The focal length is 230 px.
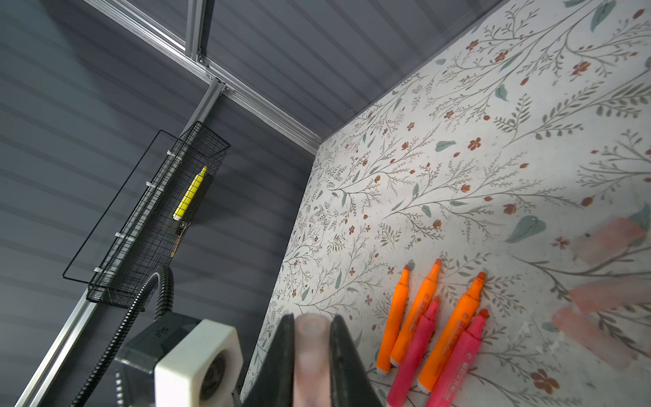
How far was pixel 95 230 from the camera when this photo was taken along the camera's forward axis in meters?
0.505

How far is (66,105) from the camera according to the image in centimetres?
51.8

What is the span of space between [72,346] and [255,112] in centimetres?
68.5

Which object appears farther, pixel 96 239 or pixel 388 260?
pixel 96 239

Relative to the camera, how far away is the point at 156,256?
552 millimetres

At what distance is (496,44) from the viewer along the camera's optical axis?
1.097ft

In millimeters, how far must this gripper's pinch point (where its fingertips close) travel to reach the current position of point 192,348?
56

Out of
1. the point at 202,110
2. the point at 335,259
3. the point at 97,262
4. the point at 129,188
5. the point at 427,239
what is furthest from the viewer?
the point at 202,110

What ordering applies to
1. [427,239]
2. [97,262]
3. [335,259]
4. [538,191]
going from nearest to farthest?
[538,191] < [427,239] < [335,259] < [97,262]

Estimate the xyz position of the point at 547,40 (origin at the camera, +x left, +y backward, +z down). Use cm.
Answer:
(-28.0, -27.4, -17.9)

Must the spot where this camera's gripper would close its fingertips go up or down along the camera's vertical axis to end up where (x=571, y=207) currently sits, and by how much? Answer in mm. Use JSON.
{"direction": "up", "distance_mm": 44}

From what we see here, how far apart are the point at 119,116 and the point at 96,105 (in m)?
0.046

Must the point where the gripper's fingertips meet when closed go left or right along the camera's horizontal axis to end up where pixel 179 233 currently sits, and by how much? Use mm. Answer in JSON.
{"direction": "left", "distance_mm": 281}

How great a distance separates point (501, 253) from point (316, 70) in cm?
56.0

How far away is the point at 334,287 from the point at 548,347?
0.286 m

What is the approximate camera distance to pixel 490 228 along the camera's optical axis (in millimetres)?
241

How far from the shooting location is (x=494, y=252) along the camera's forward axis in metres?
0.229

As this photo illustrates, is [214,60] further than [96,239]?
Yes

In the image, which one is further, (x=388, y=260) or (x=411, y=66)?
(x=411, y=66)

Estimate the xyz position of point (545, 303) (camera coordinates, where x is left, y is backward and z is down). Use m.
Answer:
(-0.187, -0.184, 0.078)

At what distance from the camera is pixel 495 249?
0.753 ft

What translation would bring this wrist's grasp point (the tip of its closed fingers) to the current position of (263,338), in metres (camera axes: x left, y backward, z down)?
(0.128, -0.468, 0.270)

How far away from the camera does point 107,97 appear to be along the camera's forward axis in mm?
561

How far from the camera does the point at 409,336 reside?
0.252m

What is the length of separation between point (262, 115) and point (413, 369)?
73.9 cm

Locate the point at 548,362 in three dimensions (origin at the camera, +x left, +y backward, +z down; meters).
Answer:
(-0.175, -0.170, 0.113)

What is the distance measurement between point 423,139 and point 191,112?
624mm
